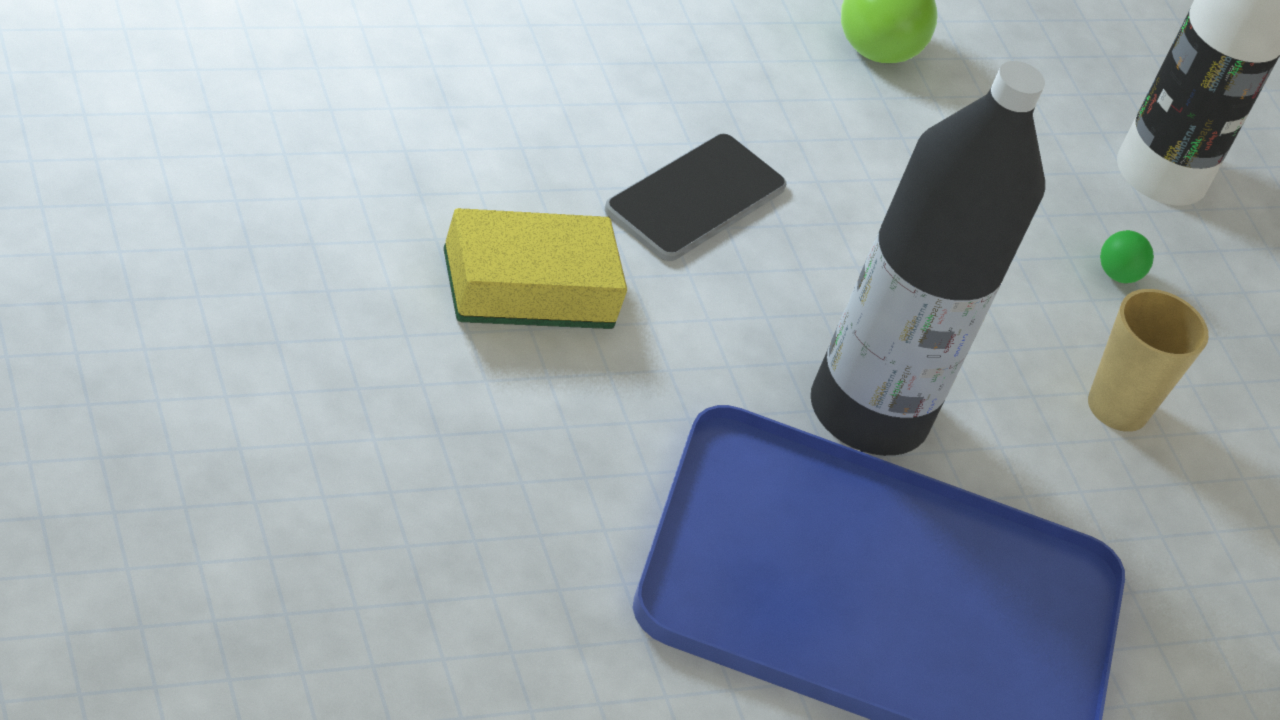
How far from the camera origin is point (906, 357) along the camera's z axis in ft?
6.30

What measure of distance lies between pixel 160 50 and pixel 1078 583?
29.73 inches

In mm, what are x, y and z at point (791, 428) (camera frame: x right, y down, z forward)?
(103, 47, 1964)

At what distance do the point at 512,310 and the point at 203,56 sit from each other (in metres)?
0.32

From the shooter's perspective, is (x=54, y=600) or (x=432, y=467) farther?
(x=432, y=467)

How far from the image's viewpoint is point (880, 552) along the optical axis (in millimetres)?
1921

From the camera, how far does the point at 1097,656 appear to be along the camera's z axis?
1.91m

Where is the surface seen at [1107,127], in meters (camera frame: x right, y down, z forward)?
(0.373, -0.185, 2.305)

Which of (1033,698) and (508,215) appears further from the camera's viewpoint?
(508,215)

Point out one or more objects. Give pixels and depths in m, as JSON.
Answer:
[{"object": "cup", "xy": [1145, 357], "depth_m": 2.004}, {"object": "ball", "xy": [1126, 256], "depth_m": 2.150}]

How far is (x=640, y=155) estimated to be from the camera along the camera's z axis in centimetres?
214.0

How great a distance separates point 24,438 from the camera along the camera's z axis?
1.81m

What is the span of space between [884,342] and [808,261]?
201mm

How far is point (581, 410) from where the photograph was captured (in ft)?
6.38

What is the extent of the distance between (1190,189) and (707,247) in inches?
16.33

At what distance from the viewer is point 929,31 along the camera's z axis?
225.7 centimetres

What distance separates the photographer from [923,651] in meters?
1.87

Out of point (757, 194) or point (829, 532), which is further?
point (757, 194)
